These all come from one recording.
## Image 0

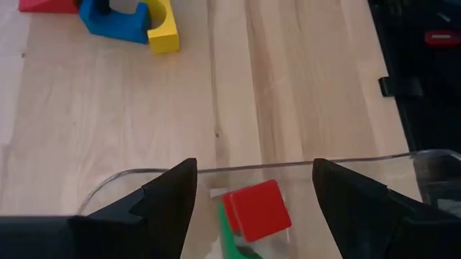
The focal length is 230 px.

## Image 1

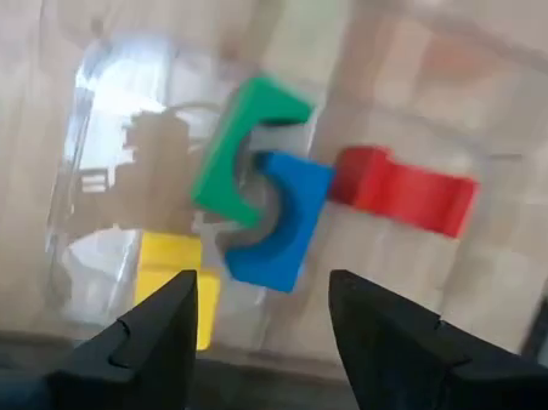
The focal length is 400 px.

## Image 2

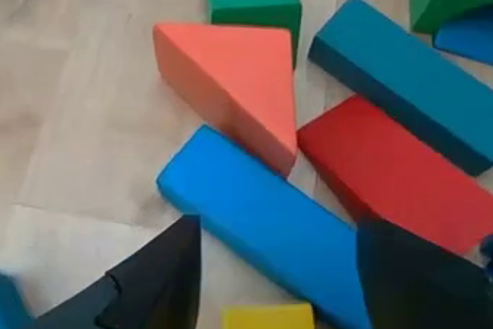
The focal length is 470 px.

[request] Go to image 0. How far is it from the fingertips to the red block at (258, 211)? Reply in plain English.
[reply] Distance from the fingertips to the red block at (258, 211): 6.6 cm.
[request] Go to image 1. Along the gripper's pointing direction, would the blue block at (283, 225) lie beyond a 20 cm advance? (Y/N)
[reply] N
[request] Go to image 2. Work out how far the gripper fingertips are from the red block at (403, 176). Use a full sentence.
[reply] The gap between the jaw tips and the red block at (403, 176) is about 5.5 cm.
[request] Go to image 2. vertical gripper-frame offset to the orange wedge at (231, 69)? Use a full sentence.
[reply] Seen from the wrist camera, the orange wedge at (231, 69) sits off the gripper axis vertically, at 3.4 cm up.
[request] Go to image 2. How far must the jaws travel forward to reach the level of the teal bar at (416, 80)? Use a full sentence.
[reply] The along-axis distance from the fingertips to the teal bar at (416, 80) works out to 6.0 cm.
